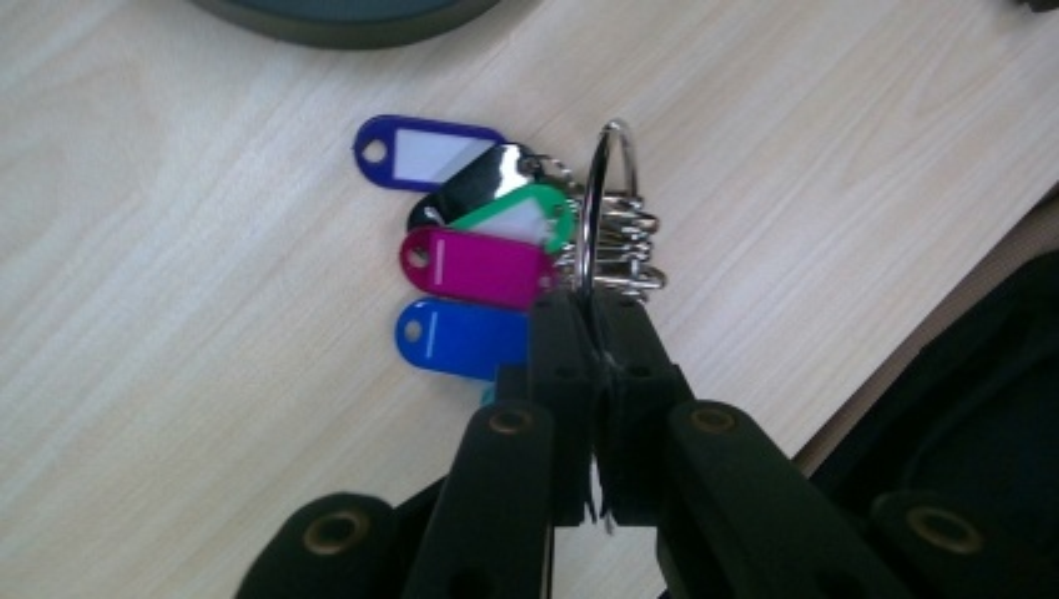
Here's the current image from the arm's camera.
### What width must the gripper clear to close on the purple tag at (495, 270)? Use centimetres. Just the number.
2.1

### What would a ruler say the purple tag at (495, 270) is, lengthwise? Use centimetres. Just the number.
4.8

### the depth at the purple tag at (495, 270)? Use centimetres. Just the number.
16.3

